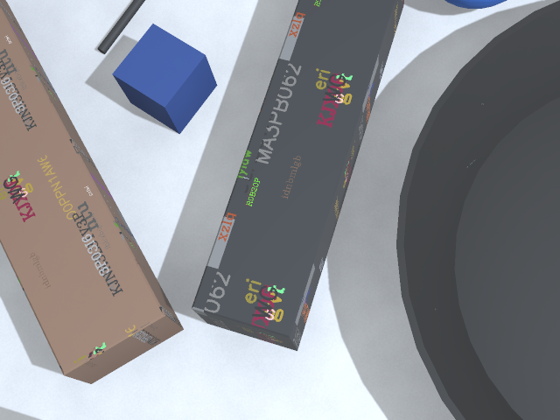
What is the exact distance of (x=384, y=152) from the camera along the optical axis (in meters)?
0.387

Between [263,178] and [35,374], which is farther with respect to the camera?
[35,374]

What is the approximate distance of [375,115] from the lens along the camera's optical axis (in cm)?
39.3

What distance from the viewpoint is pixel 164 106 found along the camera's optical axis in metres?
0.371

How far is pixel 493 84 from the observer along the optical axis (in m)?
0.358

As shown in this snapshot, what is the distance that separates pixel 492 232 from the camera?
36.6 cm

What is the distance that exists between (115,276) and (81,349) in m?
0.032

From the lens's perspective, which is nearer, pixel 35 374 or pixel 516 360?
pixel 516 360

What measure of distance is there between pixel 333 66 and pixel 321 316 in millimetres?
111

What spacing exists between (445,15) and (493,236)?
116 millimetres

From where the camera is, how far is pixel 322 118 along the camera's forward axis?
0.354m

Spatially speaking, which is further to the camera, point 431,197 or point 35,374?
point 35,374

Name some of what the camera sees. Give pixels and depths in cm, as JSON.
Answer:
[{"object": "block", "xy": [165, 78], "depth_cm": 37.5}]

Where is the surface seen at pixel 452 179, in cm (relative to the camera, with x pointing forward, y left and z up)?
(36.0, -7.6, 1.3)

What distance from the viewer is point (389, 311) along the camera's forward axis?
36.4 cm

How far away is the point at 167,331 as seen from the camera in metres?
0.358

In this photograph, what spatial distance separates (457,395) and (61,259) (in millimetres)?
172

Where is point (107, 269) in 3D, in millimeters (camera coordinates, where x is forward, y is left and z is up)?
(344, 73, -25)
